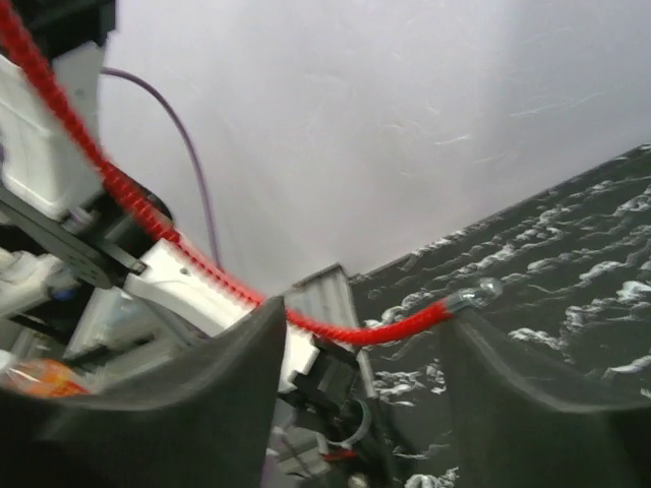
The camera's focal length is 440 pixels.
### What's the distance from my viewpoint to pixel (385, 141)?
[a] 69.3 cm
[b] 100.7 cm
[a]

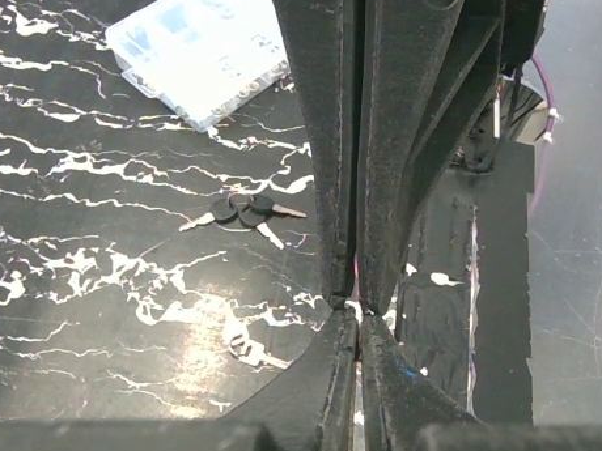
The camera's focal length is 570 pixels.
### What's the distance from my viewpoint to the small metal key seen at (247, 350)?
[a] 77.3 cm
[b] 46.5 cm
[b]

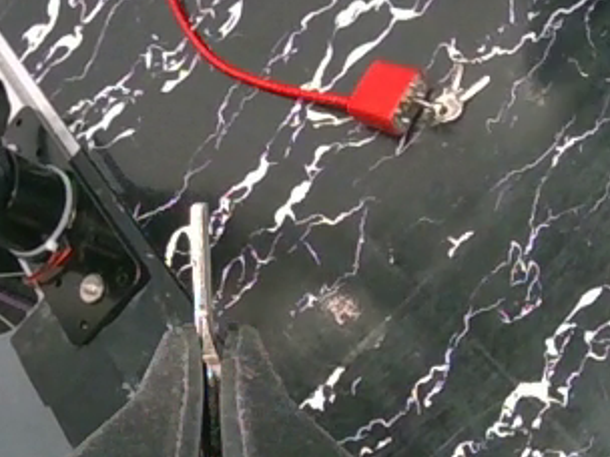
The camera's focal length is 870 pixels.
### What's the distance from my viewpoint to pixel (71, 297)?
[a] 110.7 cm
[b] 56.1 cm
[b]

